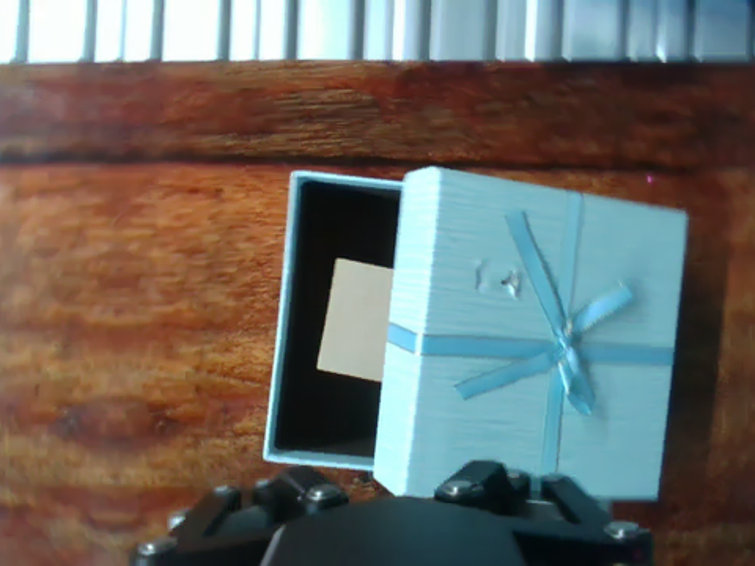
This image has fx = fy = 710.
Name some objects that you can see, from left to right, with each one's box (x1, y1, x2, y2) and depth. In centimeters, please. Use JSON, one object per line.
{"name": "open blue gift box", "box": [264, 168, 687, 500], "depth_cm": 34.3}
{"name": "beige paper card", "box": [318, 258, 393, 382], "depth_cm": 36.0}
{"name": "light blue box lid", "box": [373, 168, 687, 500], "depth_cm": 32.7}

